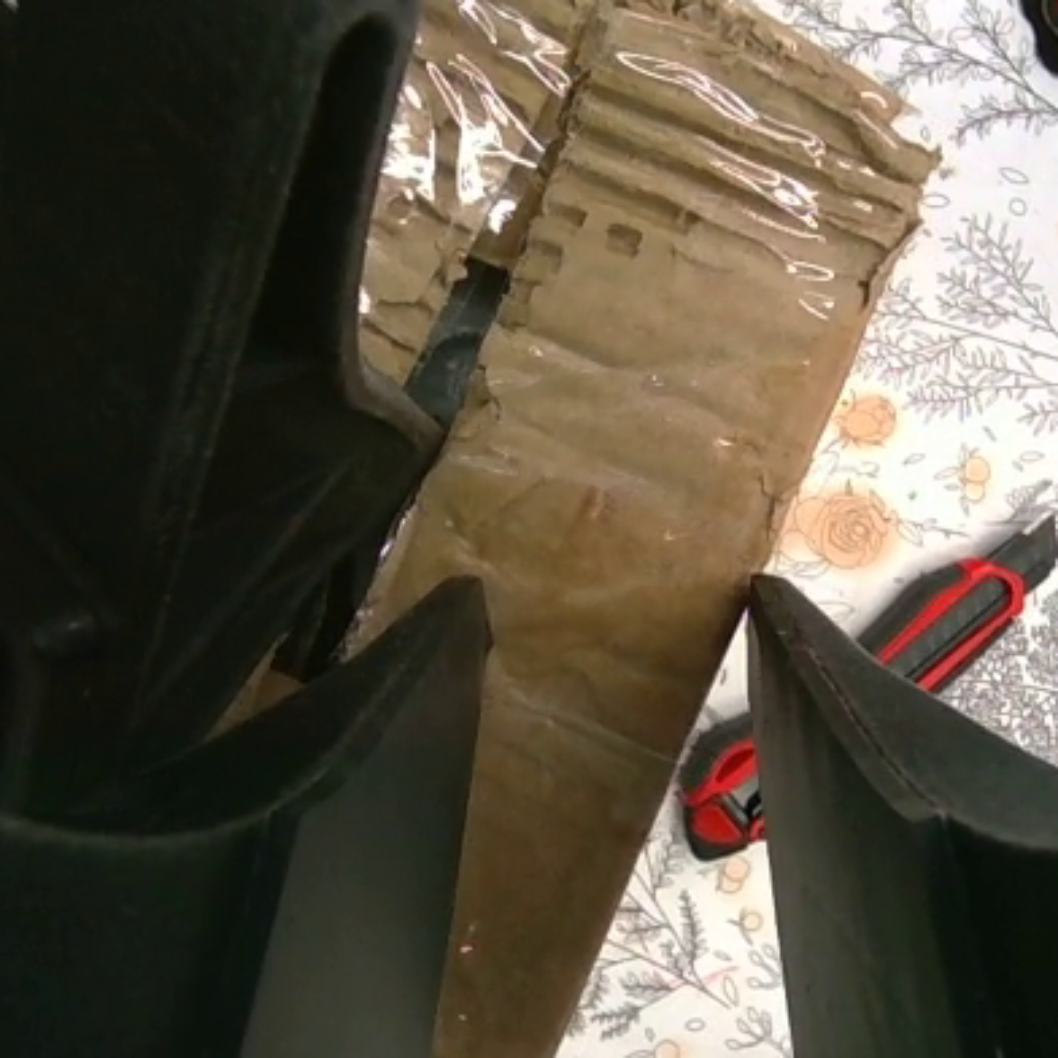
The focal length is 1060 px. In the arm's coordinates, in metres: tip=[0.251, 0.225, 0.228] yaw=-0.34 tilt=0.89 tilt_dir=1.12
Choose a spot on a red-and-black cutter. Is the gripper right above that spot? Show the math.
Red-and-black cutter: pixel (956, 608)
Going straight down, the gripper lands at: (613, 600)
Error right in the picture ≈ 0.141 m
Error up in the picture ≈ -0.030 m
Picture right, in the arm's axes = (cos(yaw), sin(yaw)) = (cos(-0.34), sin(-0.34)) = (0.943, -0.333)
Picture up, in the arm's axes = (-sin(yaw), cos(yaw)) = (0.333, 0.943)
Move = error right × picture right + error up × picture up = 0.141 × (0.943, -0.333) + (-0.030) × (0.333, 0.943) = (0.123, -0.075) m
Target = tip + move = (0.251, 0.225) + (0.123, -0.075) = (0.374, 0.150) m
Length of the move = √(0.123² + (-0.075)²) = 0.144 m
Lined up (within 0.02 m)? 0.144 ≥ 0.02, so no
